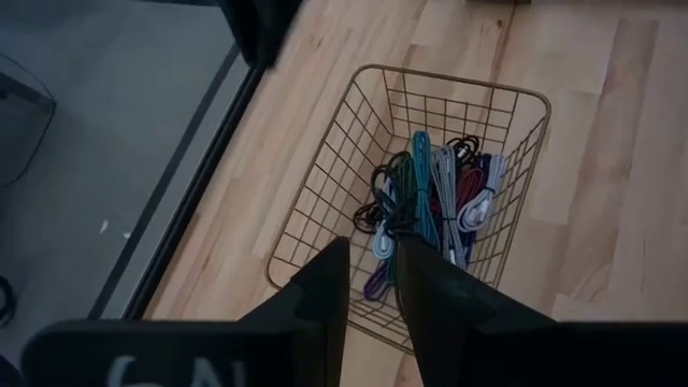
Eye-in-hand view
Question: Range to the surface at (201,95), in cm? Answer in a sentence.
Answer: The surface at (201,95) appears at a camera distance of 189.5 cm.

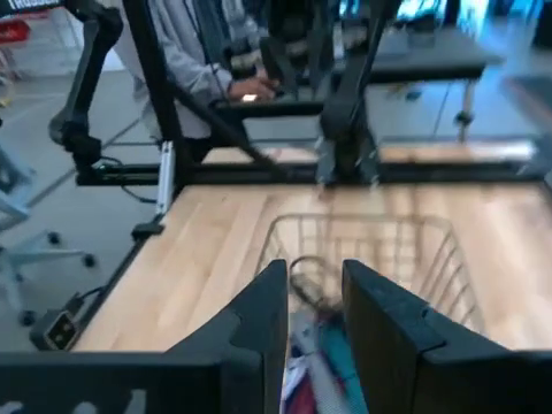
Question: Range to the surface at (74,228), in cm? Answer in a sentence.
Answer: The surface at (74,228) appears at a camera distance of 224.3 cm.

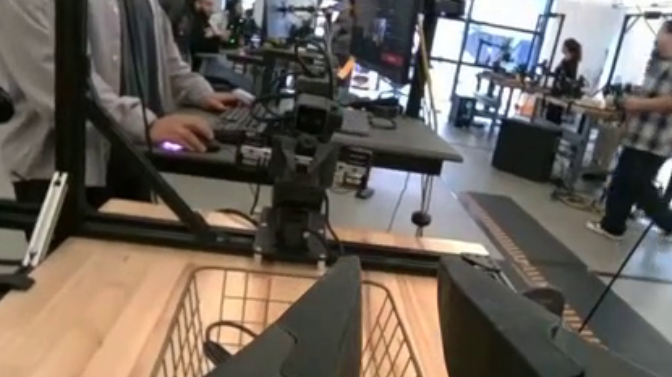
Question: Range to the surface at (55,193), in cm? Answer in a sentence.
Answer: The surface at (55,193) appears at a camera distance of 82.5 cm.

